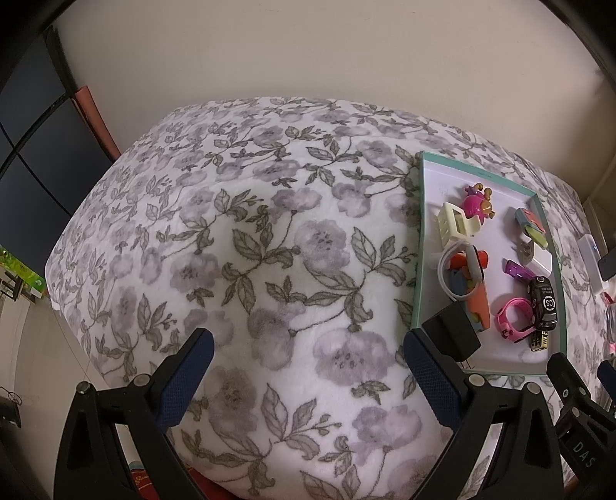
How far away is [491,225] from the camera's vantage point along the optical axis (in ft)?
0.833

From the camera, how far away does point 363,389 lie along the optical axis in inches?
7.60

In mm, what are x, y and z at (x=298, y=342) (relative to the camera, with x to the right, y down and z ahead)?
(-8, 76, 221)

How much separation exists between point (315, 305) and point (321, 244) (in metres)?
0.074

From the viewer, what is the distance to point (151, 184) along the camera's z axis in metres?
0.383

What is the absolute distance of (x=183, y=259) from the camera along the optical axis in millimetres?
282

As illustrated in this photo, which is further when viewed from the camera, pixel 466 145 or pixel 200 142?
pixel 200 142

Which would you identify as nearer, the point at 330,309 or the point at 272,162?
the point at 330,309

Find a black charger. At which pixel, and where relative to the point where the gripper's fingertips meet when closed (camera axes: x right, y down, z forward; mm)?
(452, 331), offset (124, 22, 37)

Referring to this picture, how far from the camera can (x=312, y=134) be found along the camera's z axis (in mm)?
384

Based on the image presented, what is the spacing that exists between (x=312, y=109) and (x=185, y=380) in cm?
53.2

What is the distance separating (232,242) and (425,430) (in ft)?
0.995

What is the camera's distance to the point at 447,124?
38.0cm

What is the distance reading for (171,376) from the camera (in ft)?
0.214

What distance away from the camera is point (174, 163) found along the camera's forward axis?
405 mm

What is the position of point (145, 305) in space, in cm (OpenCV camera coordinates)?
(-21.4, 5.4, 25.6)

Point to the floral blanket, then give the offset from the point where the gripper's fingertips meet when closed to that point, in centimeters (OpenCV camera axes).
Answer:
(250,231), offset (-7.1, -7.7, 16.1)

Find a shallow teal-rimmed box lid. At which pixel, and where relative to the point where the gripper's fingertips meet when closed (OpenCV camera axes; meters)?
(498, 250), offset (0.251, -0.054, 0.105)

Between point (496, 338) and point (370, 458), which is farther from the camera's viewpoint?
point (496, 338)

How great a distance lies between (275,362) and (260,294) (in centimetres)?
7.4
